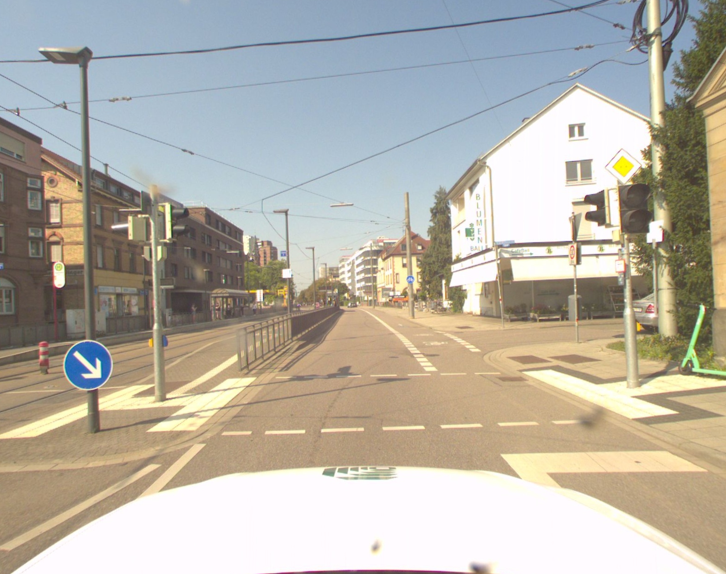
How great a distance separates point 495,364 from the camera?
1024cm

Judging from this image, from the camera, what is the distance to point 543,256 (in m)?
19.7

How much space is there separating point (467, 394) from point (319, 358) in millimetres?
5392

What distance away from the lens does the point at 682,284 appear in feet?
33.1

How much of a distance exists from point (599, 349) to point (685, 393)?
454 cm

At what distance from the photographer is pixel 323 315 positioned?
3129cm

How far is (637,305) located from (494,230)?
14.7 metres

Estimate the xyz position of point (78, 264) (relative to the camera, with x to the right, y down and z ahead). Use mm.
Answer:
(-24886, -1894, 38766)

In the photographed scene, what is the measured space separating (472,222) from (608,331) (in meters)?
14.7

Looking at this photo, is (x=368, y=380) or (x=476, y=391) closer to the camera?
(x=476, y=391)

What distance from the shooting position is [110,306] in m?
42.6

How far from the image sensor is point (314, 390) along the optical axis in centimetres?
764

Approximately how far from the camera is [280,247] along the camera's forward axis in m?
16.1

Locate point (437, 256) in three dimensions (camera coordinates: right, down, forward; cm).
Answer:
(942, -384, 5774)

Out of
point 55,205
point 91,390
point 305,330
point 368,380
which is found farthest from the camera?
point 55,205

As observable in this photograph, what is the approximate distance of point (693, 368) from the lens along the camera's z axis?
7252mm

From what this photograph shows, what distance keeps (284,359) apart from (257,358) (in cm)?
110

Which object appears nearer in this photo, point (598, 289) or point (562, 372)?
point (562, 372)

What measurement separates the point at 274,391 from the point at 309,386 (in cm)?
70

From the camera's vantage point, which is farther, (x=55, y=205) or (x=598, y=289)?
(x=55, y=205)

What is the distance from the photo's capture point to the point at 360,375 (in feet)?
29.7

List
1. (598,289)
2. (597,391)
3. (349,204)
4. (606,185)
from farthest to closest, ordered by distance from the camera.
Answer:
(349,204), (606,185), (598,289), (597,391)

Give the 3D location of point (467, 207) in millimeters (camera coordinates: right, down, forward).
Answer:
(7799, -5889, 34285)
